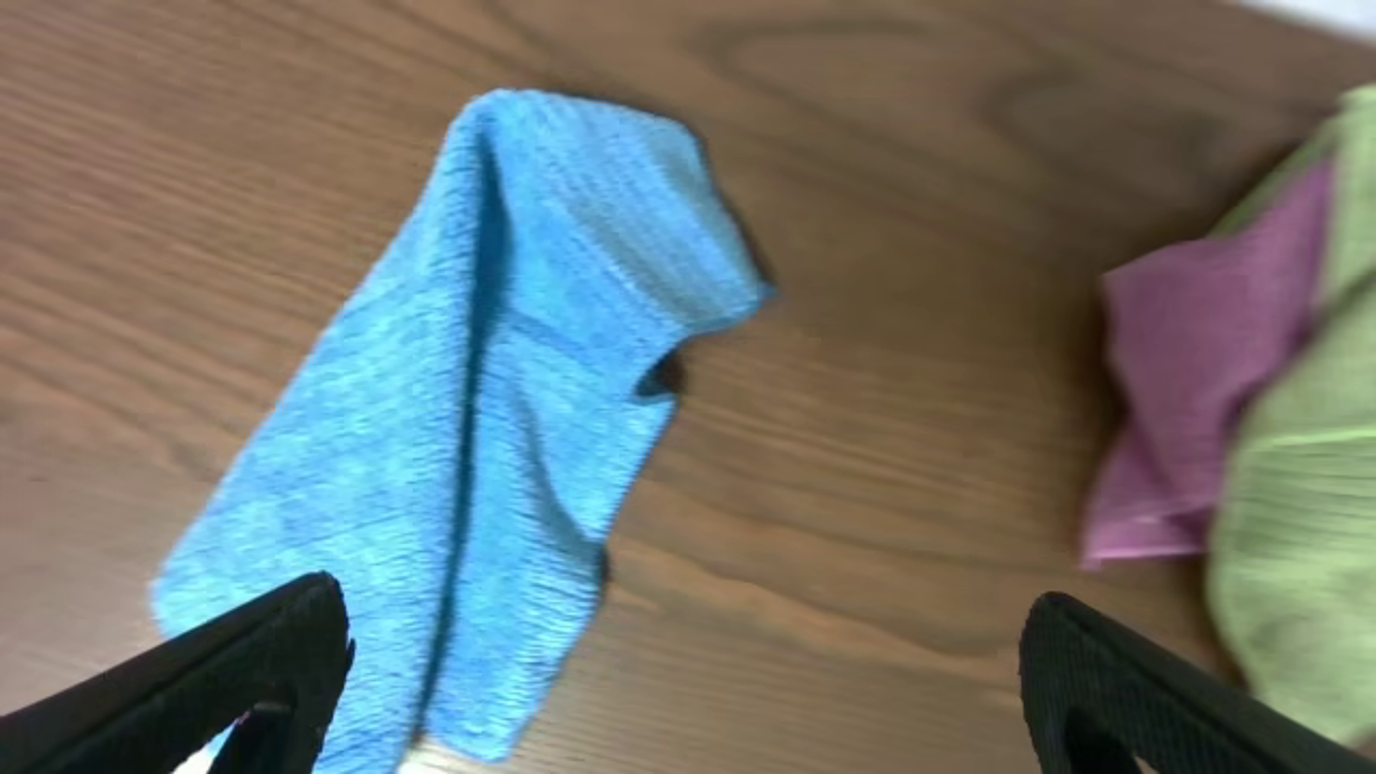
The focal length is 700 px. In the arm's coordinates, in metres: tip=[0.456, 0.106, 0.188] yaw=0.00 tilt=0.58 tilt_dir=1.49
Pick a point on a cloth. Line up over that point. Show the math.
Cloth: pixel (437, 465)
Where the gripper would land: (655, 540)
Error right in the picture ≈ -0.084 m
Error up in the picture ≈ 0.029 m
Picture right, in the arm's axes = (cos(yaw), sin(yaw)) = (cos(0.00), sin(0.00)) = (1.000, 0.000)
Picture up, in the arm's axes = (-sin(yaw), cos(yaw)) = (0.000, 1.000)
Move = error right × picture right + error up × picture up = -0.084 × (1.000, 0.000) + 0.029 × (0.000, 1.000) = (-0.084, 0.029) m
Goal = tip + move = (0.456, 0.106) + (-0.084, 0.029) = (0.372, 0.135) m
Distance to move = √((-0.084)² + 0.029²) = 0.089 m
Lined up before the move (within 0.02 m)? 0.089 ≥ 0.02, so no
